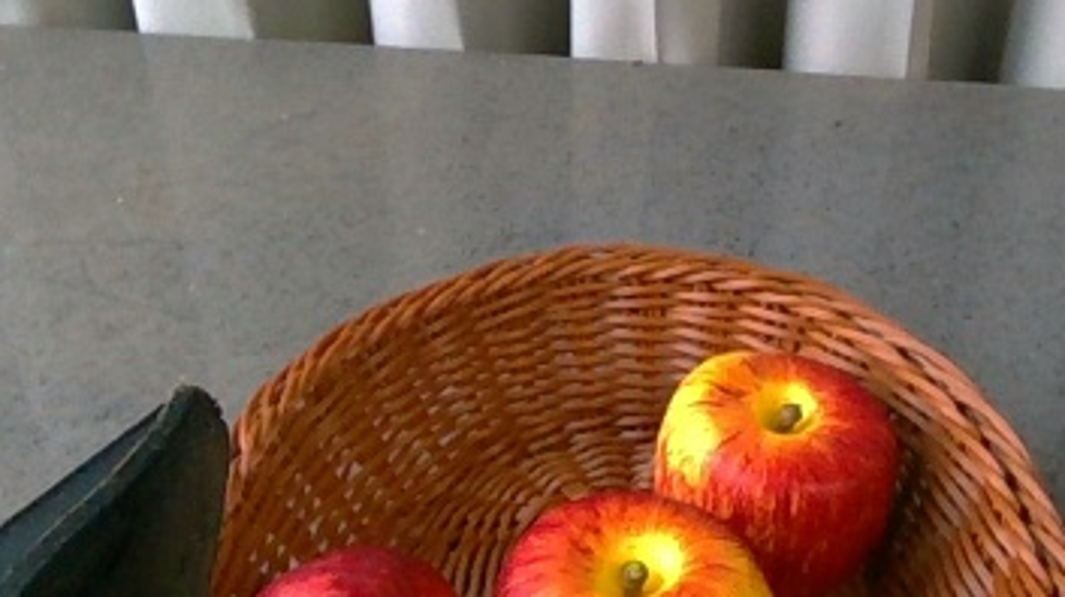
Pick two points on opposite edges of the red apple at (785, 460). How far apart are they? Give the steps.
Actual span: about 7.2 cm
Edge pixels: (689, 374), (877, 544)
Apparent span = sqrt((877 - 689)^2 + (544 - 374)^2) = 253 px
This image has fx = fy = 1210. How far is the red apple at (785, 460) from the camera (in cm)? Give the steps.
Depth = focal length * actual span / apparent span = 1210 * 7.2 / 253 = 34.4 cm
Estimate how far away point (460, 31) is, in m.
0.717
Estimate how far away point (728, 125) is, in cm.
65.0
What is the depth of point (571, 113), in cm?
66.2
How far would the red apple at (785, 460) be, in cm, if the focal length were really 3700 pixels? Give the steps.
Depth = focal length * actual span / apparent span = 3700 * 7.2 / 253 = 105.3 cm
